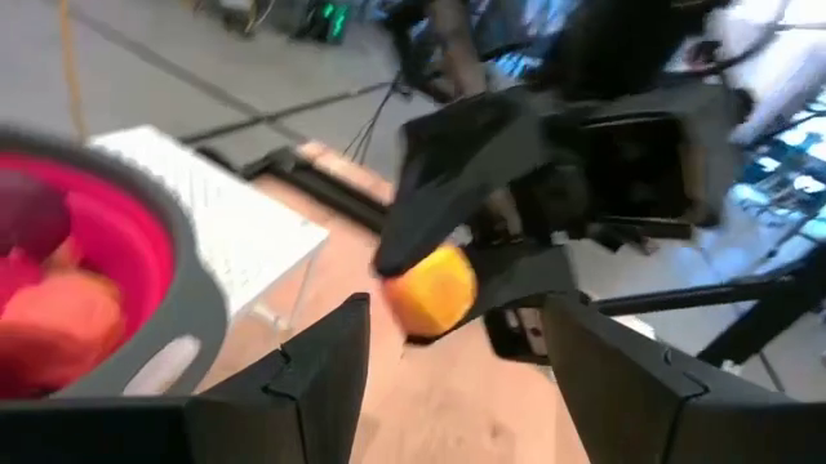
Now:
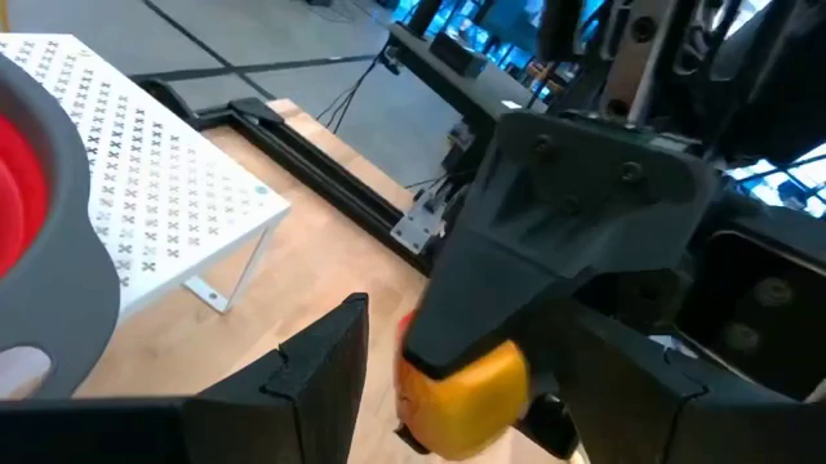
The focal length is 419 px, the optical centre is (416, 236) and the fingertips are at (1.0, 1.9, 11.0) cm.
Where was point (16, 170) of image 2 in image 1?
[145, 231]
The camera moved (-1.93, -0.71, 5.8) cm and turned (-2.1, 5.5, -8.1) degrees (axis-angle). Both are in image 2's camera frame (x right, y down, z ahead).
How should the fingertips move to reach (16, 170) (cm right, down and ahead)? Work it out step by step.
Same point in image 1: (145, 231)
Lens distortion: small
With the camera's turn undone = (145, 231) rotated by (2.1, -5.5, 8.1) degrees = (88, 171)
Shift in x = 88 − 16 = 72 px
Pixels from centre = 88 − 416 = -328 px
Depth = (focal length × move right − pixels from centre × move ahead) / shift = (419 × (-1.93) − (-328) × 5.8) / 72 = (-808.67 − (-1902.4)) / 72 = 1093.73 / 72 = 15.2 cm
Right of the camera ≈ -14.7 cm
Down from the camera ≈ -2.4 cm
From the fingertips = (right, down, depth) − fingertips = (-14.7, -2.4, 15.2) − (1.0, 1.9, 11.0) = (-15.7, -4.3, 4.2) cm
Between the fingers? no
